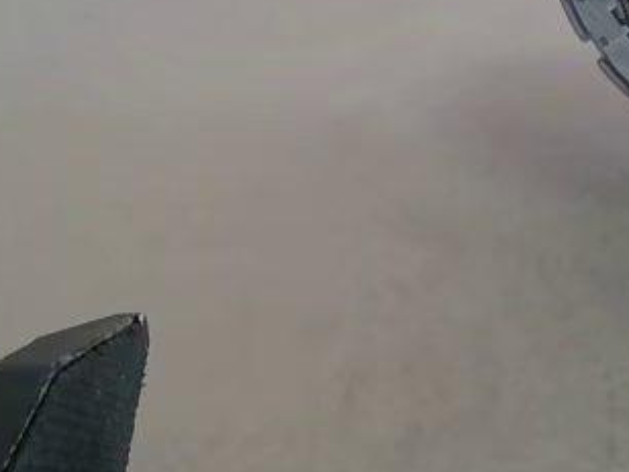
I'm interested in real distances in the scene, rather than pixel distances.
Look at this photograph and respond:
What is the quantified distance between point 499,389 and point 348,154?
0.348 ft

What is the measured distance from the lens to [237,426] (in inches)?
7.69

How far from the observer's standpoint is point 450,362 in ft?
0.695

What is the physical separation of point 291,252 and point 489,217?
0.209ft

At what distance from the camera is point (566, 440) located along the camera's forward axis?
0.633 feet

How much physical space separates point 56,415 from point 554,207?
212 mm

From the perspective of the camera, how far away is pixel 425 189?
0.264m

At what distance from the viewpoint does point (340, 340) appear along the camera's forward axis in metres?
0.218

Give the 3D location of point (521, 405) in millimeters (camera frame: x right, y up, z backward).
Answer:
(52, -43, -201)

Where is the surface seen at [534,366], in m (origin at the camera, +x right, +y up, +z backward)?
(0.058, -0.035, -0.211)

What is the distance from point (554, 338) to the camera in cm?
21.9

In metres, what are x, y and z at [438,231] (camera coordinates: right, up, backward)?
(0.038, 0.001, -0.249)

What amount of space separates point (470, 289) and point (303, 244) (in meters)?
0.052

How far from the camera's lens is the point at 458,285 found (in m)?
0.233

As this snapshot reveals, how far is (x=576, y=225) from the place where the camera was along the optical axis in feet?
0.824

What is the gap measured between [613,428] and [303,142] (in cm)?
14.3

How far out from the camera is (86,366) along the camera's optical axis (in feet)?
0.266
